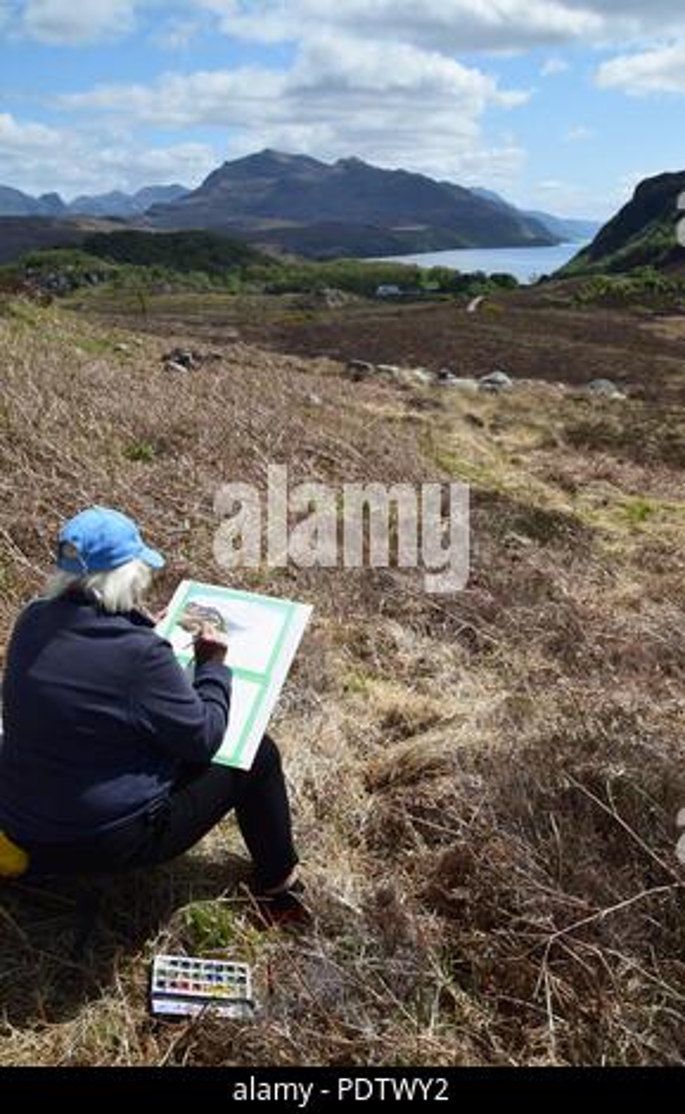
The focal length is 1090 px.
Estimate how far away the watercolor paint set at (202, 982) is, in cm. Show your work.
Endpoints: (150, 985), (253, 990)
Actual size ≈ 32.6 cm
Size in the image = sqrt((253 - 150)^2 + (990 - 985)^2) = 103 px
Distance from the camera = focal length * actual size / size in the image = 1090 * 32.6 / 103 = 345.0 cm
